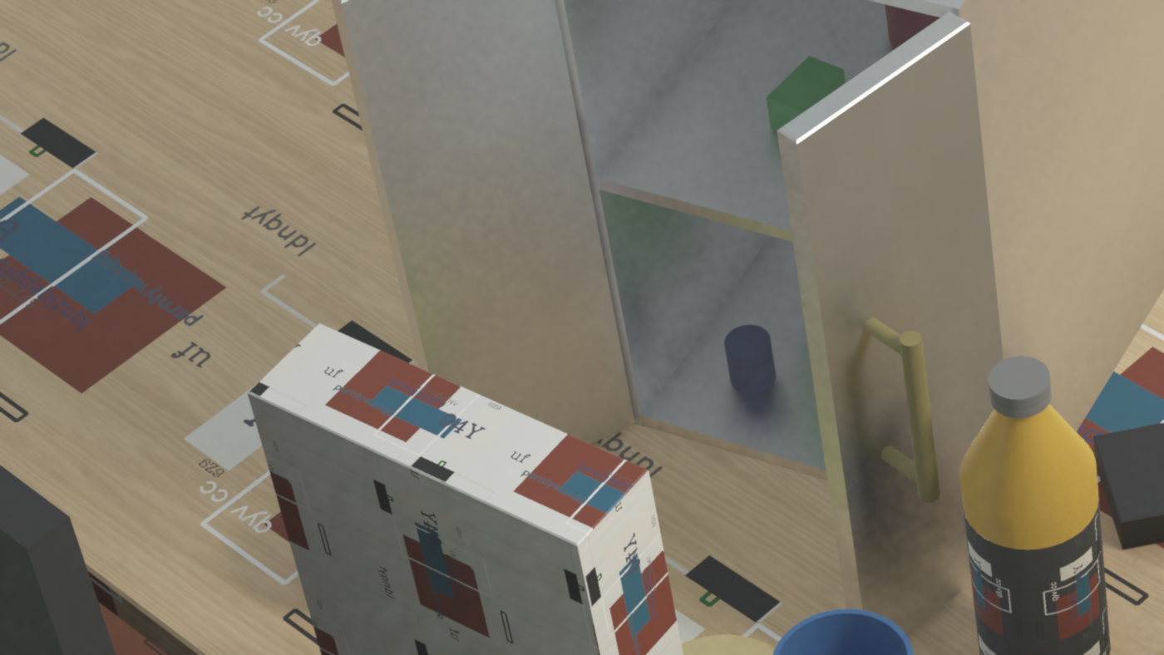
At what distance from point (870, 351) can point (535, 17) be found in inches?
9.81

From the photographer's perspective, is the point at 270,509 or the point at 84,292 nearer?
the point at 270,509

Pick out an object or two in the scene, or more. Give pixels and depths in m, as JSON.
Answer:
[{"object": "cylinder", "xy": [750, 359], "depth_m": 2.255}, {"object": "bottle", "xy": [1033, 524], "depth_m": 1.985}]

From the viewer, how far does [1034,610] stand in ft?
6.656

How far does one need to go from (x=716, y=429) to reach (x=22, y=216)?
1.619 feet

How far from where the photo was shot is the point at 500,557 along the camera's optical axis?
1.894 m

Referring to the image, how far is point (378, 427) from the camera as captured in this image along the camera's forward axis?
191.5 cm

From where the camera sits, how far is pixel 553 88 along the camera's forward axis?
2.100 meters

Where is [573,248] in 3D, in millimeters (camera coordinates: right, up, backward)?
(-5, 42, -2175)

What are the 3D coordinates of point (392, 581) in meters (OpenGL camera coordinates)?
(-0.093, -0.124, -1.977)

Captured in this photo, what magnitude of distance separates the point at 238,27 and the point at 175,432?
36.3 cm

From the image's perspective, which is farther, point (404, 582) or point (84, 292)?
point (84, 292)

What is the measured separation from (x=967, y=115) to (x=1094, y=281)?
26.9 cm

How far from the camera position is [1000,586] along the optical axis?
2.025 metres

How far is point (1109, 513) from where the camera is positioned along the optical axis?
2182 millimetres

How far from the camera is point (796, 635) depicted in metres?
2.016

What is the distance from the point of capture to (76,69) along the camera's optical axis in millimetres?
2582

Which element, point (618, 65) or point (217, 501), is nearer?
point (618, 65)
